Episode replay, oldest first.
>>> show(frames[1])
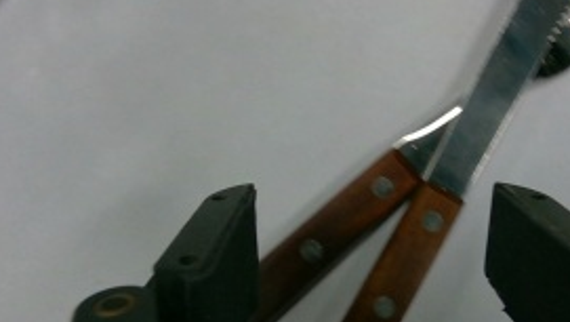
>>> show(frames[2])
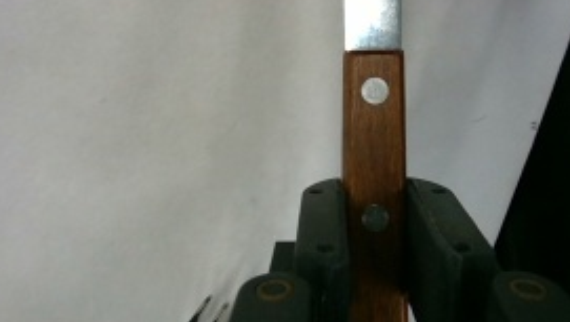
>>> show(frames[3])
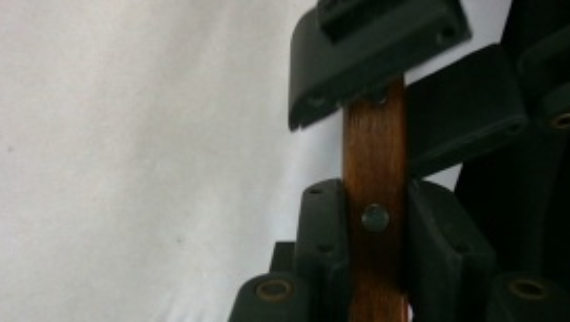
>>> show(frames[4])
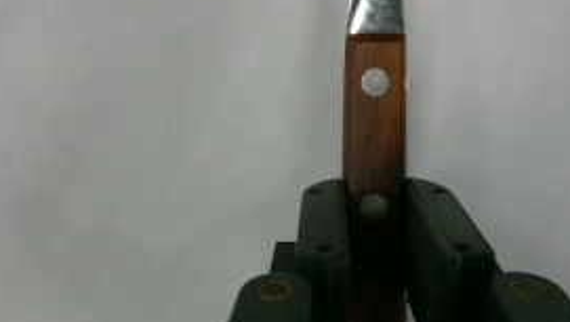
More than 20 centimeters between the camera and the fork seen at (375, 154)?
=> no
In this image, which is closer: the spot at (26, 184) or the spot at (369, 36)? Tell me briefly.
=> Closer: the spot at (369, 36)
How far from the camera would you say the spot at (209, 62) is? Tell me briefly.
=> Its depth is about 11.8 centimeters.
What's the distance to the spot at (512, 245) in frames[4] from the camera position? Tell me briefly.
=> The spot at (512, 245) in frames[4] sits about 11.0 centimeters away.
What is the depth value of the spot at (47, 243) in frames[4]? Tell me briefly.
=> Around 12.5 centimeters.
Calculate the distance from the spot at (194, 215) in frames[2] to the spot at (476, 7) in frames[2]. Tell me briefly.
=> Roughly 12.4 centimeters in a straight line.
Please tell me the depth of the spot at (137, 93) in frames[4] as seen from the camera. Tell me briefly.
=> The camera is 12.0 centimeters from the spot at (137, 93) in frames[4].
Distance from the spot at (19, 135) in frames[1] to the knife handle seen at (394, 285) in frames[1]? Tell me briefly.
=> They're about 12.2 centimeters apart.
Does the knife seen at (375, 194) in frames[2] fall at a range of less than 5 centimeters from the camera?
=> no
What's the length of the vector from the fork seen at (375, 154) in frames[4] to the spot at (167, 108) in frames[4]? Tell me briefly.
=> Straight line: 5.8 centimeters.
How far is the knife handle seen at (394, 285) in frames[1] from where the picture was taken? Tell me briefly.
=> I'd estimate 12.9 centimeters.
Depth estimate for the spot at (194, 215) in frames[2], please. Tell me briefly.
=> About 15.3 centimeters from the camera.
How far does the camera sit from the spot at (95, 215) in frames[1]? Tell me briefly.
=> The spot at (95, 215) in frames[1] sits about 14.5 centimeters away.
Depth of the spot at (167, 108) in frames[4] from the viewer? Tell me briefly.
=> Approximately 11.9 centimeters.
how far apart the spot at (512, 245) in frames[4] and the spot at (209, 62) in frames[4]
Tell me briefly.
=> Just about 8.9 centimeters.
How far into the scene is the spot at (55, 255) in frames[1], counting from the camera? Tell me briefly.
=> That's 14.5 centimeters.
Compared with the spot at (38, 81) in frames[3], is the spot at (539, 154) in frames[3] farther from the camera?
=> yes
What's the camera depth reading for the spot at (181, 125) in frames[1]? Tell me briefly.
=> Close to 14.4 centimeters.
